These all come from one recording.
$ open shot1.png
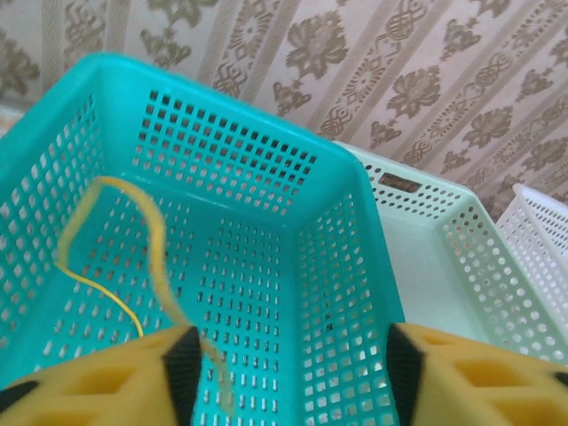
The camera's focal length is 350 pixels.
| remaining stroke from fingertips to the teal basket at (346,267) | 17.5 centimeters |
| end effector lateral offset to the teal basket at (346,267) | 4.8 centimeters right |
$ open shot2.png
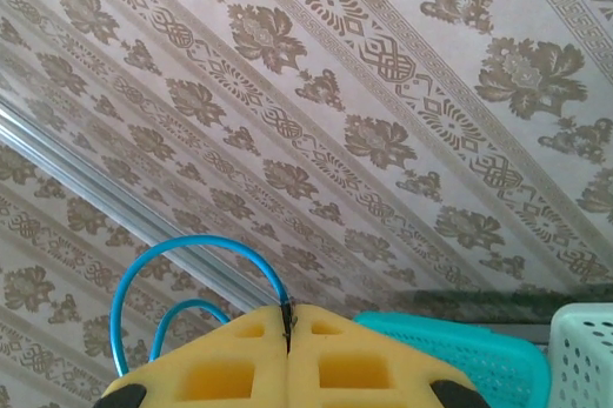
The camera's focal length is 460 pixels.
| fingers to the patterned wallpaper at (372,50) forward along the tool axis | 26.9 centimeters |
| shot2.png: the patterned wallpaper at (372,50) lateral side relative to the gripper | right |
